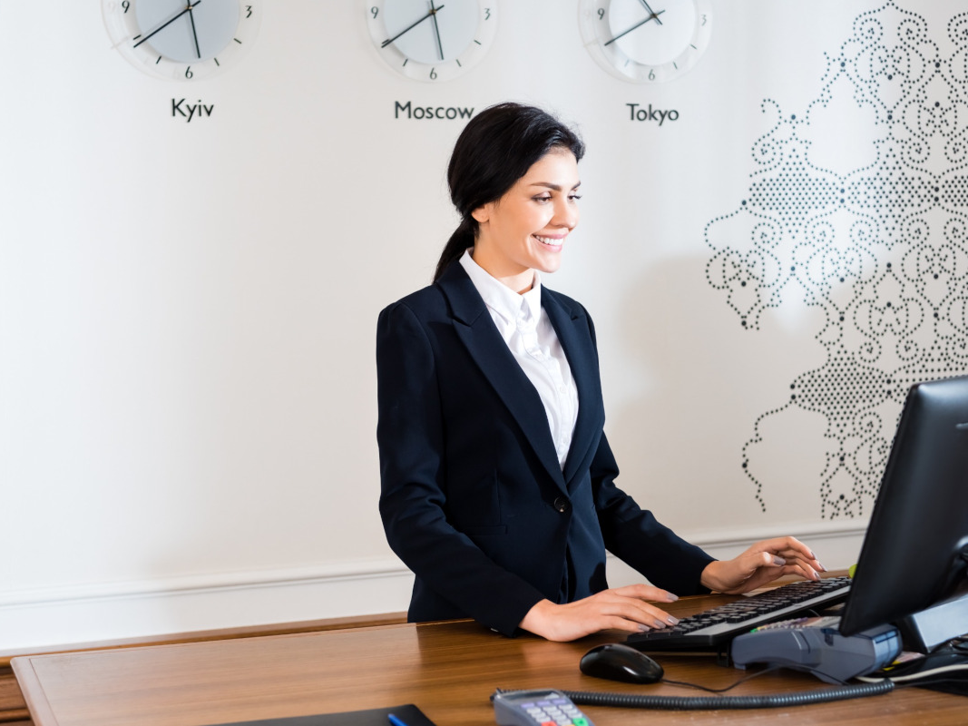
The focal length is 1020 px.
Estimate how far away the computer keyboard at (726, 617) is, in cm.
143.9
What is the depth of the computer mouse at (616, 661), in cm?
128.4
